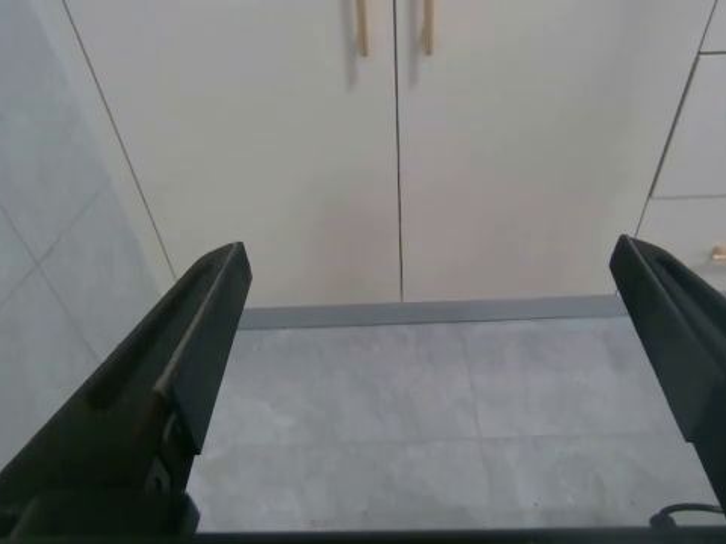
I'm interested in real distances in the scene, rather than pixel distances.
Question: Tell me the distance between pixel (374,401) and pixel (342,420). Round it.
Answer: Best guess: 3 in.

Question: Tell me the distance between pixel (17,173) and pixel (59,277). Round it.
Answer: Best guess: 5 in.

Question: Tell me the distance between pixel (507,159) and pixel (392,419). Round it.
Answer: Best guess: 18 in.

Question: Quick one: depth of pixel (374,401)? Round it.
Answer: Estimated at 34 in.

